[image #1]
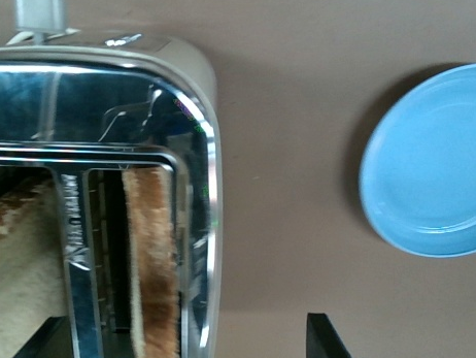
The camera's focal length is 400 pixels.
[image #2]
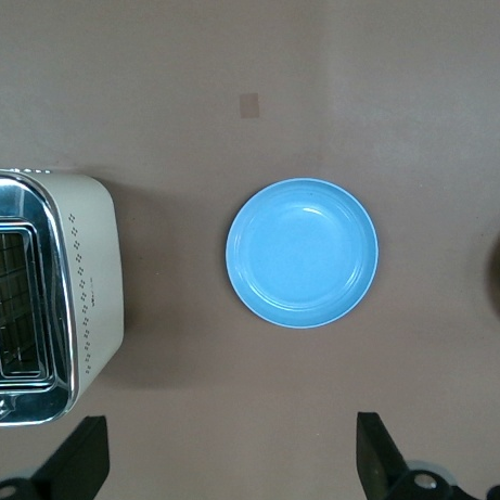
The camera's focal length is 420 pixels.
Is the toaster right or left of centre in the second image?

Left.

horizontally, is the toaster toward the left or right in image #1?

Left.

